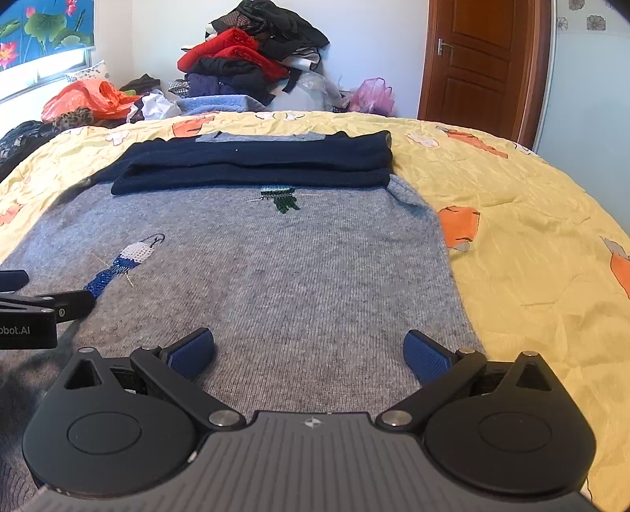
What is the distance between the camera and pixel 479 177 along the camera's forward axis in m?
0.353

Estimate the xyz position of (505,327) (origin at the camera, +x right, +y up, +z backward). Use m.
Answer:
(0.121, -0.040, -0.152)

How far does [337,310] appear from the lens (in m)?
0.162

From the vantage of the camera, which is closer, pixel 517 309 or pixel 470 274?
pixel 517 309

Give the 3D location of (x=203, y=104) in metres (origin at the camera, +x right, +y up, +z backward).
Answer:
(-0.353, 0.520, -0.814)

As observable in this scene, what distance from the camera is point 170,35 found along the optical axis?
182.3cm

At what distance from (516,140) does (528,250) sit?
248.3 cm

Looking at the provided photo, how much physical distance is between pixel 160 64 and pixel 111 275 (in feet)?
9.612

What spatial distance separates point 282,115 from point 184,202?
41.6cm

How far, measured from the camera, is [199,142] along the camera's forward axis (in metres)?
0.402

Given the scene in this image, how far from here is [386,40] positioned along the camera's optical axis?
1698 mm

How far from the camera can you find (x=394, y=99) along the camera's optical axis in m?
1.973

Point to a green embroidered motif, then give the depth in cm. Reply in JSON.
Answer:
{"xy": [282, 197], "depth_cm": 26.8}

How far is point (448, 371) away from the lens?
7.5cm

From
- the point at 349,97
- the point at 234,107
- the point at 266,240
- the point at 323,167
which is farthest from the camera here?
the point at 349,97

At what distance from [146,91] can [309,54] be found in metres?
1.497

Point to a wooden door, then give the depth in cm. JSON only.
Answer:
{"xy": [480, 63], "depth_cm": 158.8}

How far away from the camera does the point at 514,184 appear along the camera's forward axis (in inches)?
13.68

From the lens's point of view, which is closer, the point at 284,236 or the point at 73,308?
the point at 73,308
